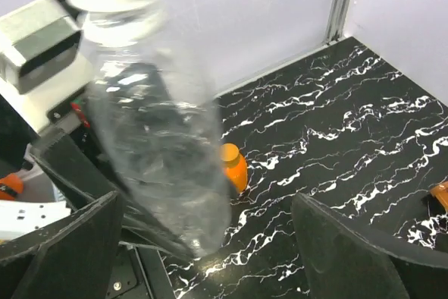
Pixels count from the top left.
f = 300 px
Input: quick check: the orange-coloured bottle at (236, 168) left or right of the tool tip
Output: Right.
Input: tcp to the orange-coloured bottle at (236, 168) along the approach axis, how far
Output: 0.257 m.
